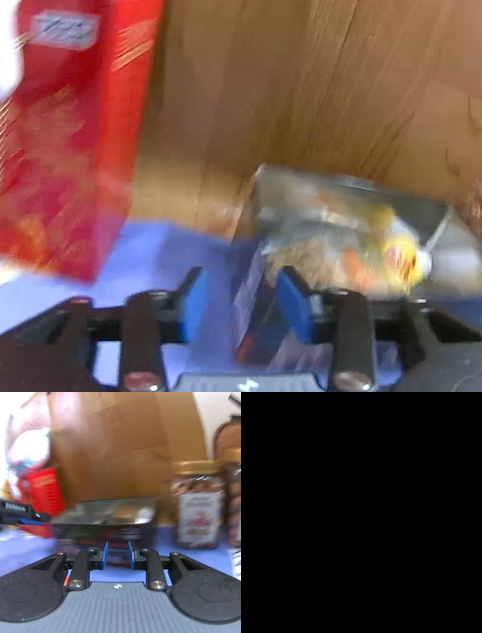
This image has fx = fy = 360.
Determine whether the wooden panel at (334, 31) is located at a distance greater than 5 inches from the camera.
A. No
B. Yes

B

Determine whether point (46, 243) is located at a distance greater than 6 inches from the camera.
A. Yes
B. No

A

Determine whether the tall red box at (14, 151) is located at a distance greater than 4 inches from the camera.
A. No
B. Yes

B

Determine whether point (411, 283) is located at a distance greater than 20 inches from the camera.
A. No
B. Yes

A

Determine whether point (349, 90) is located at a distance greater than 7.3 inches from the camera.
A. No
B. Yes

B

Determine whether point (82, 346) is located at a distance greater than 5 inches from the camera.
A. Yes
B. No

B

